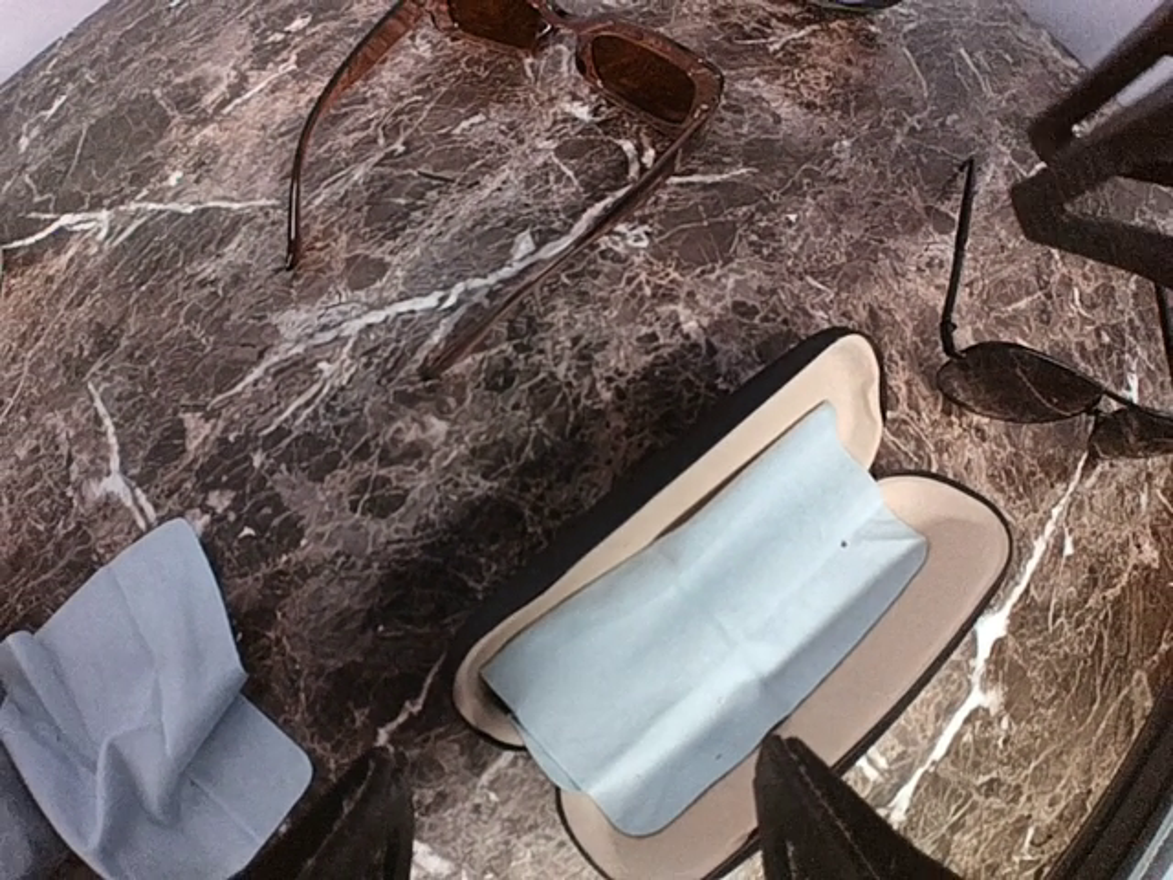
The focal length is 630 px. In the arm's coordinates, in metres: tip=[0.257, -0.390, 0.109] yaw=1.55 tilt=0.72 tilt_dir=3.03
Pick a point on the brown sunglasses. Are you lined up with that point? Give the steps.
Brown sunglasses: pixel (625, 65)
Going straight down, the gripper lands at: (564, 716)
Offset right in the picture ≈ 0.026 m
Offset up in the picture ≈ 0.235 m
Picture right, in the arm's axes = (cos(yaw), sin(yaw)) = (cos(1.55), sin(1.55)) = (0.021, 1.000)
Picture up, in the arm's axes = (-sin(yaw), cos(yaw)) = (-1.000, 0.021)
Move = offset right × picture right + offset up × picture up = 0.026 × (0.021, 1.000) + 0.235 × (-1.000, 0.021) = (-0.234, 0.031) m
New position = tip + move = (0.257, -0.390) + (-0.234, 0.031) = (0.023, -0.359) m
Distance to move = √((-0.234)² + 0.031²) = 0.236 m
Lined up (within 0.02 m)? 0.236 ≥ 0.02, so no
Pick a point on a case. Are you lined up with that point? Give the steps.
Case: pixel (957, 550)
Going straight down, the gripper lands at: (564, 716)
Offset right in the picture ≈ 0.122 m
Offset up in the picture ≈ 0.040 m
Picture right, in the arm's axes = (cos(yaw), sin(yaw)) = (cos(1.55), sin(1.55)) = (0.021, 1.000)
Picture up, in the arm's axes = (-sin(yaw), cos(yaw)) = (-1.000, 0.021)
Move = offset right × picture right + offset up × picture up = 0.122 × (0.021, 1.000) + 0.040 × (-1.000, 0.021) = (-0.037, 0.123) m
New position = tip + move = (0.257, -0.390) + (-0.037, 0.123) = (0.220, -0.267) m
Distance to move = √((-0.037)² + 0.123²) = 0.128 m
Lined up (within 0.02 m)? 0.128 ≥ 0.02, so no
